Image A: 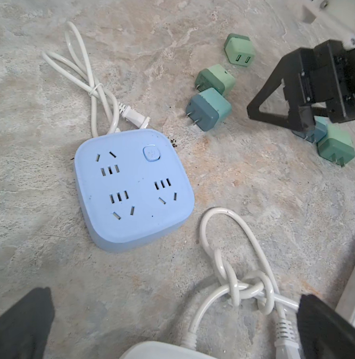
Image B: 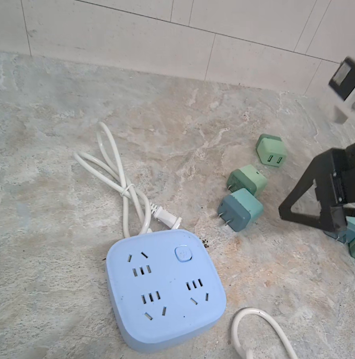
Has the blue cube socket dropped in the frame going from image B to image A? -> No
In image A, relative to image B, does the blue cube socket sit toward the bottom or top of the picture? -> Top
